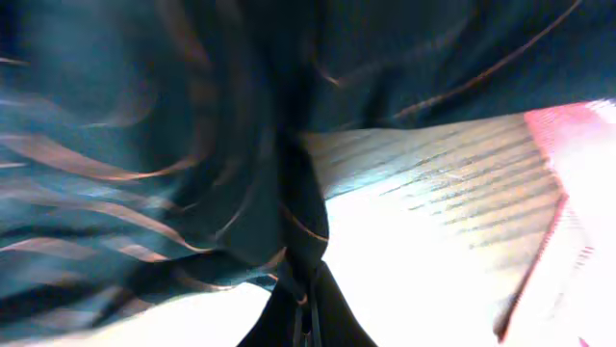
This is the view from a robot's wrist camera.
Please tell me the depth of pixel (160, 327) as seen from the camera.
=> roughly 14.4 cm
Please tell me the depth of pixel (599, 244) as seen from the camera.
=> roughly 11.4 cm
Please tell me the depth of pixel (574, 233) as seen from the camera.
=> roughly 11.3 cm
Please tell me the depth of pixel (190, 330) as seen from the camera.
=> roughly 14.4 cm
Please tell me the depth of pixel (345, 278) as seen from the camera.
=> roughly 12.8 cm
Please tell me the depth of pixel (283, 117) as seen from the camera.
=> roughly 9.4 cm
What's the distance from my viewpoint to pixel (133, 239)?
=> roughly 11.5 cm
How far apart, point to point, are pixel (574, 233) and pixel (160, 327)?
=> roughly 17.5 cm
